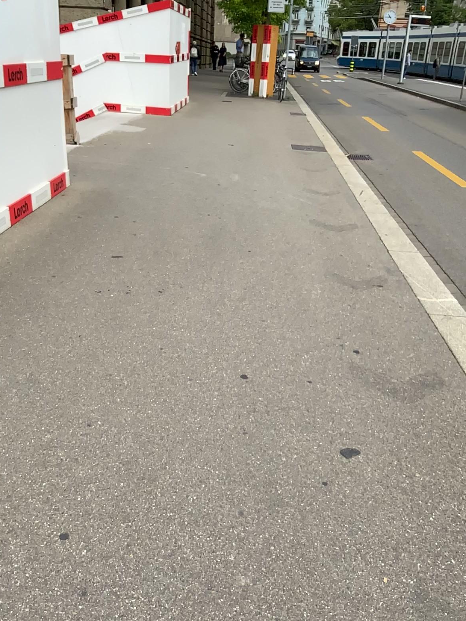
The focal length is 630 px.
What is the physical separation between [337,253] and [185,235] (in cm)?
114

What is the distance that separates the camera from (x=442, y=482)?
7.43ft

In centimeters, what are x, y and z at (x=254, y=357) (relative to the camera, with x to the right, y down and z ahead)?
(10, 23, 305)

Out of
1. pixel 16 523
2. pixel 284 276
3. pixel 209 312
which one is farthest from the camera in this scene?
pixel 284 276

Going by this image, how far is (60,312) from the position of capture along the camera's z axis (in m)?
3.36

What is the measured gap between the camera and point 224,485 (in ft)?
7.02

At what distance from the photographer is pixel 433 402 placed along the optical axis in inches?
110

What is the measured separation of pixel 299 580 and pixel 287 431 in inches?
30.1

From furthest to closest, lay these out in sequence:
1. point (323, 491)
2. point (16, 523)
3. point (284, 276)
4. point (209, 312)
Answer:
point (284, 276) > point (209, 312) > point (323, 491) > point (16, 523)

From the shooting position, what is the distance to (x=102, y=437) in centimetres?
233

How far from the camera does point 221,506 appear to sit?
6.69 ft

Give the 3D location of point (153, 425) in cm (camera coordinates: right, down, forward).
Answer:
(-31, 45, 244)

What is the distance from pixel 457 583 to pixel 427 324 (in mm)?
1988

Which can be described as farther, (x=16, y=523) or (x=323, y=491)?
(x=323, y=491)

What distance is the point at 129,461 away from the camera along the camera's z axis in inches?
87.1

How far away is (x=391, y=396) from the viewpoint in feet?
9.19

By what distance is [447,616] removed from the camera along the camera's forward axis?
1.69 metres

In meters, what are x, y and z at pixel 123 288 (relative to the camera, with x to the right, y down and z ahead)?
(-0.65, -0.13, 3.74)

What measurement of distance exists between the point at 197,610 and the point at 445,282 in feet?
10.6

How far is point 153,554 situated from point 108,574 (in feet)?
0.48

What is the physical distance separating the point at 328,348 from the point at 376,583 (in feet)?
5.07
